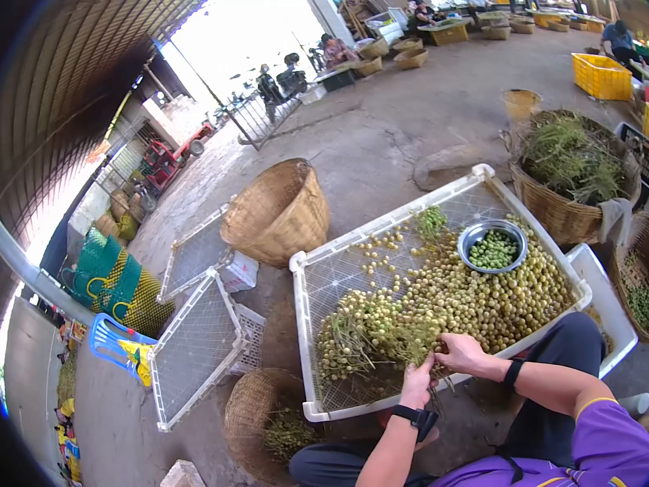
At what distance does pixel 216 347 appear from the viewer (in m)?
0.99

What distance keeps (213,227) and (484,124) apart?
6.938ft

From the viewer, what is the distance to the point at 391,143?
1.76m

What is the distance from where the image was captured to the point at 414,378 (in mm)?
401

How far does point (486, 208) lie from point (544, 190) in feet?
0.73

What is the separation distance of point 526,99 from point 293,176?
1601mm

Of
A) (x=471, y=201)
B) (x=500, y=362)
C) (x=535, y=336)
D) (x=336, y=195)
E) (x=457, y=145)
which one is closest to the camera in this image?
(x=500, y=362)

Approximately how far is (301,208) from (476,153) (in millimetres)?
1059

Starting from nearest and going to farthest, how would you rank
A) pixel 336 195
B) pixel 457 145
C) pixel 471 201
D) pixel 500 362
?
pixel 500 362 → pixel 471 201 → pixel 457 145 → pixel 336 195

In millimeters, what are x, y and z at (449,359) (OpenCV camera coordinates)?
(240, 230, 408)

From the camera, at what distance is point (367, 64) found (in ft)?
9.06

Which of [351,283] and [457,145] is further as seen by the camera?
[457,145]

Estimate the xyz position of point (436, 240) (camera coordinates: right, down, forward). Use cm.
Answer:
(34.8, -0.9, 72.2)

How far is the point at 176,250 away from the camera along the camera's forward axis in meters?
1.92

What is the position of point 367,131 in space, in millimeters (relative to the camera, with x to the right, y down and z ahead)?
(371, -1013, 2077)

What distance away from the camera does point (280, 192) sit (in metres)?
1.59

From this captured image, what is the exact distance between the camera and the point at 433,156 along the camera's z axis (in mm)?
1355

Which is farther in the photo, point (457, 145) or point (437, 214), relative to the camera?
point (457, 145)

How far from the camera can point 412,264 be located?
0.74 meters

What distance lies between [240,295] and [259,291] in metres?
0.17

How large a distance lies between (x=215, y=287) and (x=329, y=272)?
745 millimetres

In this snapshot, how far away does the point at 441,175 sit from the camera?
1252mm

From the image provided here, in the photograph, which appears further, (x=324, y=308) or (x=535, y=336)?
(x=324, y=308)
